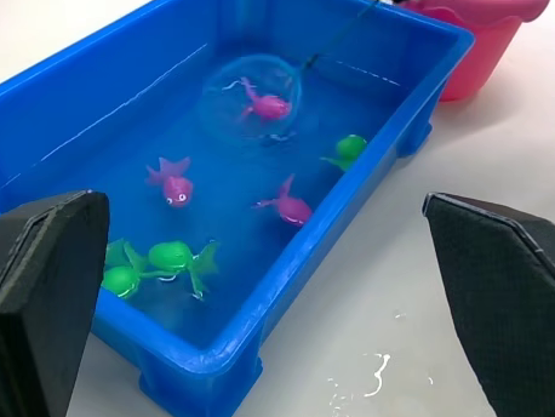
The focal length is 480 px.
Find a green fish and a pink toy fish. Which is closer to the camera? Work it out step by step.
Green fish: pixel (172, 258), depth: about 25.3 cm
Pink toy fish: pixel (177, 188), depth: about 28.8 cm
Depths: 25.3 < 28.8
Closer to the camera: green fish
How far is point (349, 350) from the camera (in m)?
0.25
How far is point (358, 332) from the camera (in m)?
0.26
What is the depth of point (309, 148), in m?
0.33
